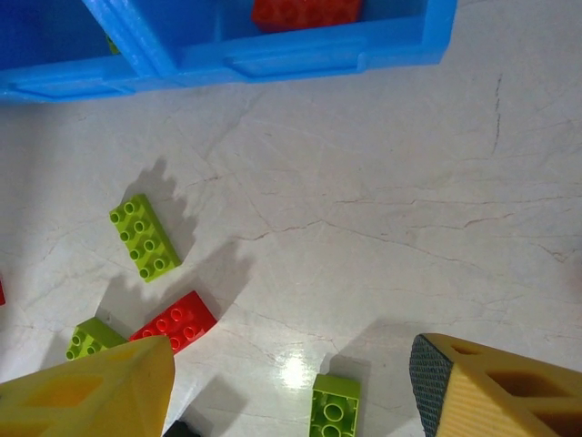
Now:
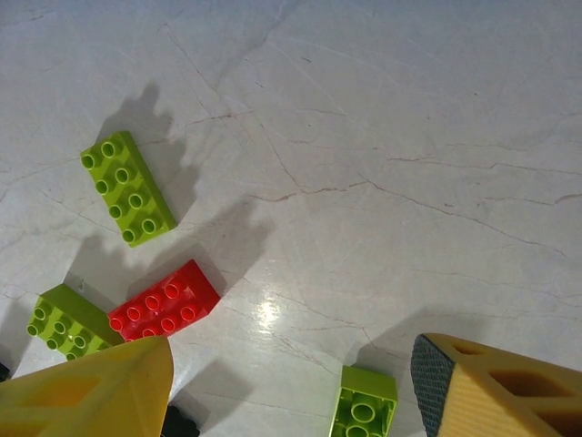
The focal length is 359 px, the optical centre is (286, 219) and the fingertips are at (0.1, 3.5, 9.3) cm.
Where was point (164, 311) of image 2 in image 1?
[171, 332]
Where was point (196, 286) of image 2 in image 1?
[196, 310]
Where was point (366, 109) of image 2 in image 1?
[314, 166]
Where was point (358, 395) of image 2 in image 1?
[328, 396]
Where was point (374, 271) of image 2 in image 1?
[334, 291]
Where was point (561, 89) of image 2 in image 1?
[452, 143]
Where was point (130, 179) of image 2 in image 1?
[145, 229]
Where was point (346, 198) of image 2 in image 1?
[306, 233]
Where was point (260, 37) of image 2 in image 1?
[235, 121]
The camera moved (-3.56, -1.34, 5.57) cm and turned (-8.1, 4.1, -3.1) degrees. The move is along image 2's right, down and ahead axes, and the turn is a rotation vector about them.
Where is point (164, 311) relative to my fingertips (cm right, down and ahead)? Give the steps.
Match in image 1: (171, 332)
Lens distortion: small
Corrected for the turn = (171, 332) rotated by (8.1, -4.1, 3.1) degrees = (142, 273)
Shift in y = 273 - 311 = -38 px
Pixels from centre = 273 - 219 = 54 px
Depth = (focal length * move down - pixels from centre * move ahead) / shift = (359 * (-1.34) - 54 * 5.57) / (-38) = (-481.06 - 300.78) / (-38) = -781.84 / (-38) = 20.6 cm
Right of the camera = (x - centre x) * depth / focal length = (164 - 286) * 20.6 / 359 = -7.0 cm
Down from the camera = (y - centre y) * depth / focal length = (311 - 219) * 20.6 / 359 = 5.3 cm
From the fingertips = (right, down, depth) - fingertips = (-7.0, 5.3, 20.6) - (0.1, 3.5, 9.3) = (-7.1, 1.8, 11.3) cm
Between the fingers? no
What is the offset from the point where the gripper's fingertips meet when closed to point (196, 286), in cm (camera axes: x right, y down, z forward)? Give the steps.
Match in image 1: (196, 310)
Lens distortion: small
Corrected for the turn = (196, 310) rotated by (8.1, -4.1, 3.1) degrees = (167, 253)
Shift in y = 253 - 286 = -33 px
Pixels from centre = 253 - 219 = 34 px
Depth = (focal length * move down - pixels from centre * move ahead) / shift = (359 * (-1.34) - 34 * 5.57) / (-33) = (-481.06 - 189.38) / (-33) = -670.44 / (-33) = 20.3 cm
Right of the camera = (x - centre x) * depth / focal length = (196 - 286) * 20.3 / 359 = -5.1 cm
Down from the camera = (y - centre y) * depth / focal length = (286 - 219) * 20.3 / 359 = 3.8 cm
From the fingertips = (right, down, depth) - fingertips = (-5.1, 3.8, 20.3) - (0.1, 3.5, 9.3) = (-5.2, 0.3, 11.0) cm
Between the fingers? no
